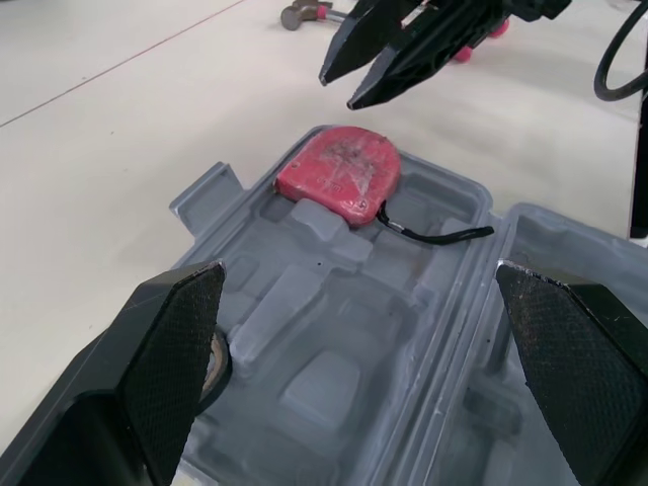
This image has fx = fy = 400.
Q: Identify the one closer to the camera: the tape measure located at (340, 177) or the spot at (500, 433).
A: the spot at (500, 433)
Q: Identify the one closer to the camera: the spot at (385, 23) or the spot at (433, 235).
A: the spot at (385, 23)
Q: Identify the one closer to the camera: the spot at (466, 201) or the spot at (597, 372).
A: the spot at (597, 372)
